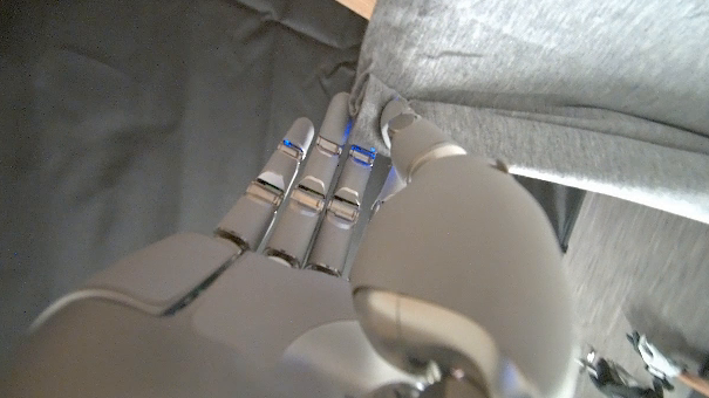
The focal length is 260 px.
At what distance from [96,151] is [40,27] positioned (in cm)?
9.5

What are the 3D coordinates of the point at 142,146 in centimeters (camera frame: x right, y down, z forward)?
(-21.4, -4.8, 25.4)

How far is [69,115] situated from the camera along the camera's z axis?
225mm

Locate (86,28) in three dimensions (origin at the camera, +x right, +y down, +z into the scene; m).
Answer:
(-0.231, -0.136, 0.218)

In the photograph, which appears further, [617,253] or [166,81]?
[617,253]

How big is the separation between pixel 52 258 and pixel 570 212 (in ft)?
3.40

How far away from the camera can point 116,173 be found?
0.25 meters

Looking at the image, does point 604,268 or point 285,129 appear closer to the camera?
point 285,129

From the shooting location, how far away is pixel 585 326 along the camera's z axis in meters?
1.52

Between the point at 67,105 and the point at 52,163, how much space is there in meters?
0.05

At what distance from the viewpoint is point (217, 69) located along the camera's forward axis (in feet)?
0.88

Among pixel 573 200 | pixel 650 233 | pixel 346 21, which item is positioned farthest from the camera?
pixel 650 233

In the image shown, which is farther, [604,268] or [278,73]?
[604,268]

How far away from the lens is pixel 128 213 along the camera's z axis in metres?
0.26

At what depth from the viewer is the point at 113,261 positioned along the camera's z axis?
0.26 m

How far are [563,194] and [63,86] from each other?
956 millimetres

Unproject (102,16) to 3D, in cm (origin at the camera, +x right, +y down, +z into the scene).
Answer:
(-22.0, -14.6, 22.1)

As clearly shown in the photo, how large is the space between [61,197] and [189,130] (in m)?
0.13

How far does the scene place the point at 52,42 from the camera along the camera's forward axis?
21.0cm

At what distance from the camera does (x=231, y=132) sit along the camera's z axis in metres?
0.29

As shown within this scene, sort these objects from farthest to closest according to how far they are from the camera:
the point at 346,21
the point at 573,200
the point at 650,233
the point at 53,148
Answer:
the point at 650,233 > the point at 573,200 > the point at 346,21 > the point at 53,148

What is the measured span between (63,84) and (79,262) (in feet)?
0.52

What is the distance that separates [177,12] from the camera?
0.24 metres
